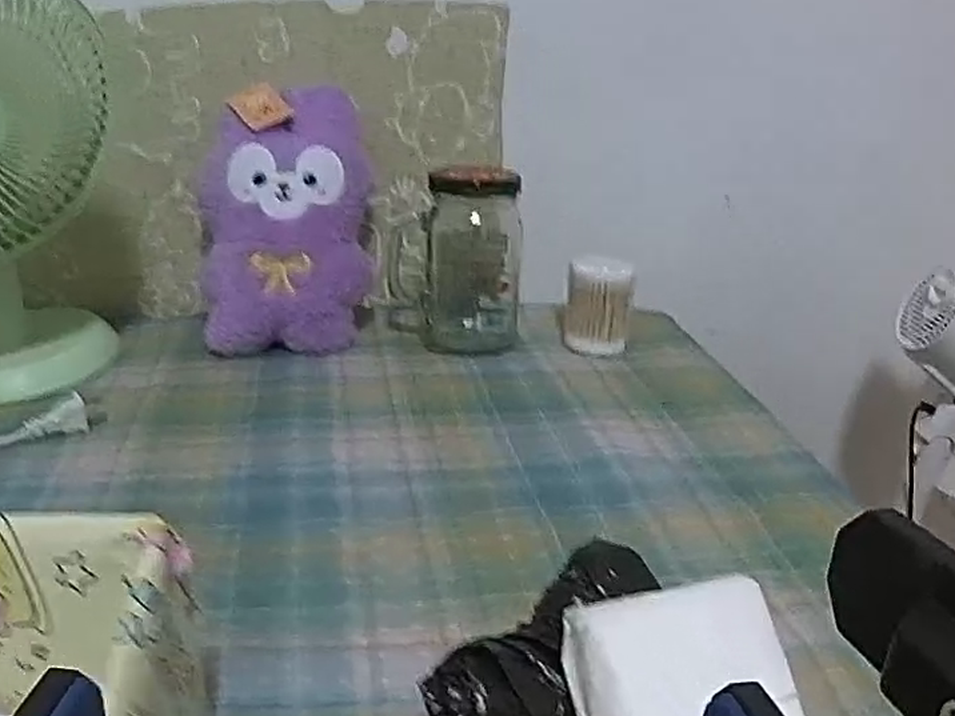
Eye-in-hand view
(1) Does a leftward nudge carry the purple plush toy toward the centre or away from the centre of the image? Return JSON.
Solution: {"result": "away from the centre"}
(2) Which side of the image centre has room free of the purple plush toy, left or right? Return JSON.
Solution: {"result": "right"}
